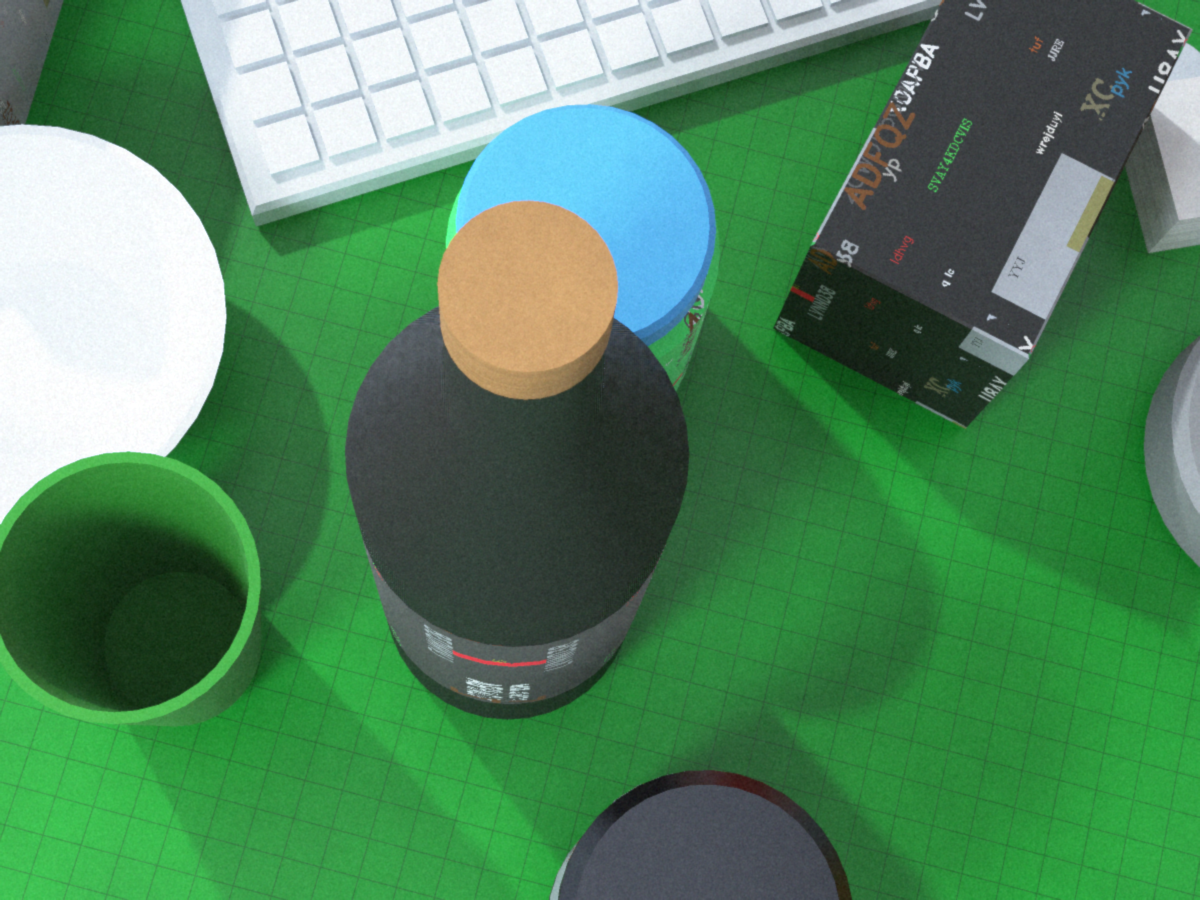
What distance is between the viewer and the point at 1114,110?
594 mm

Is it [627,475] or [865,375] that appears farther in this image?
[865,375]

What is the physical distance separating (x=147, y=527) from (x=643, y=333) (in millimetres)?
154

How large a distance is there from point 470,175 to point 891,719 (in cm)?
21.4

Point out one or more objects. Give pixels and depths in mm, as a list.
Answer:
- box (979,193): 586 mm
- cup (129,592): 621 mm

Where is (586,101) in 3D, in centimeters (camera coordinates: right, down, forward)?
(-0.4, -11.2, 65.7)

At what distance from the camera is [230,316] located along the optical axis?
64.8cm

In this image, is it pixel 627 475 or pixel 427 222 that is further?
pixel 427 222

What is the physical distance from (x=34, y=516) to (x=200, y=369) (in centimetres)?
9.3

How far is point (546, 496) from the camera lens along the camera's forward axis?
407 millimetres

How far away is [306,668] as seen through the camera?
623mm

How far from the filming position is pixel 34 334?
0.64 meters

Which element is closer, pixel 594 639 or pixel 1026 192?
pixel 594 639

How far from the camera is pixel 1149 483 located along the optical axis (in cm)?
64.7

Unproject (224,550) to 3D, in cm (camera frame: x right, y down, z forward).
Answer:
(-10.6, 2.8, 57.6)

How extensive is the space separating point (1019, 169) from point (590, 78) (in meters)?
0.15

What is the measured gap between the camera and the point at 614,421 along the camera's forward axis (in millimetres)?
409

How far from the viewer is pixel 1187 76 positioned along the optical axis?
2.244ft
